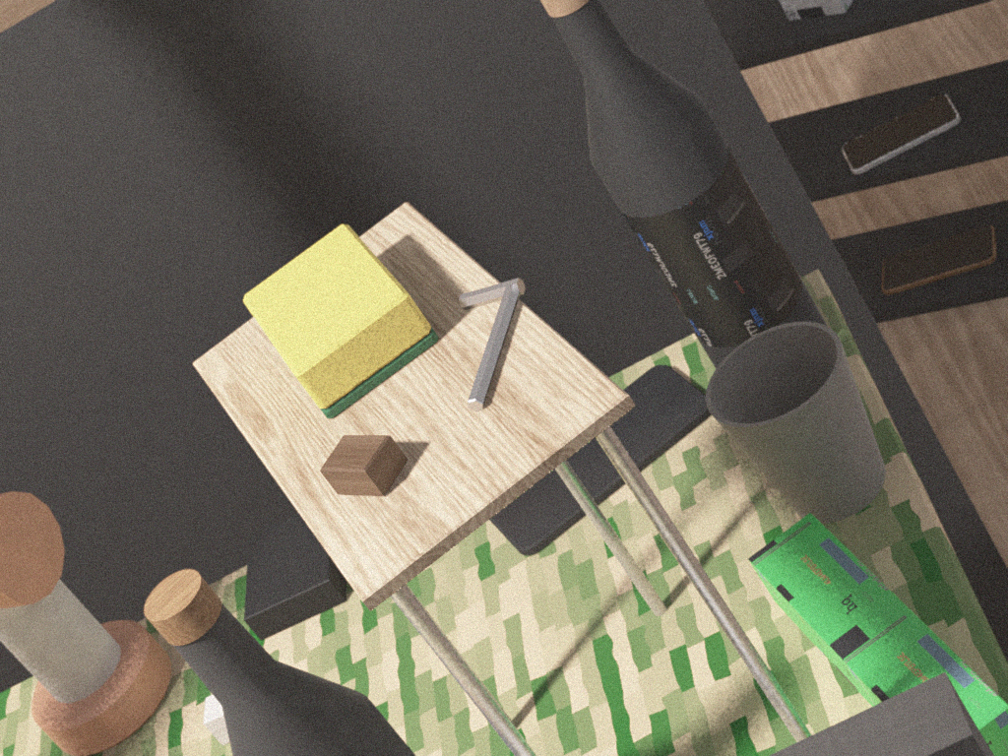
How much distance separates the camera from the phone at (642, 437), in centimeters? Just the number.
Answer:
136
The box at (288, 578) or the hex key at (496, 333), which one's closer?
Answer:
hex key
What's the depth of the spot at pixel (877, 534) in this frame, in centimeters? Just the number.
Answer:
120
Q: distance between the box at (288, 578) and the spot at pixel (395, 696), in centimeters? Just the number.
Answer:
15
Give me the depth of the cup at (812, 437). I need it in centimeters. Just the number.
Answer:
118
